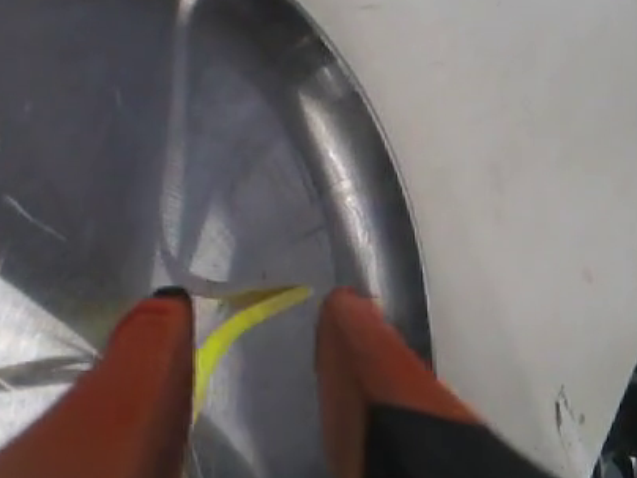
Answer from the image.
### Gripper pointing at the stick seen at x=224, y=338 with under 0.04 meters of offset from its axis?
No.

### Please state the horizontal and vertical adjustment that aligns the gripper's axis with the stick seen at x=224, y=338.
Left: 0.01 meters / down: 0.07 meters.

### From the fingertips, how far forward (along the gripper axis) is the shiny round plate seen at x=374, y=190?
Approx. 0.16 meters.

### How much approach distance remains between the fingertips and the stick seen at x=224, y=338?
Approx. 0.10 meters.

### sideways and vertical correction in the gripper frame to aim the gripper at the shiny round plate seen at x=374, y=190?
Right: 0.04 meters / down: 0.05 meters.

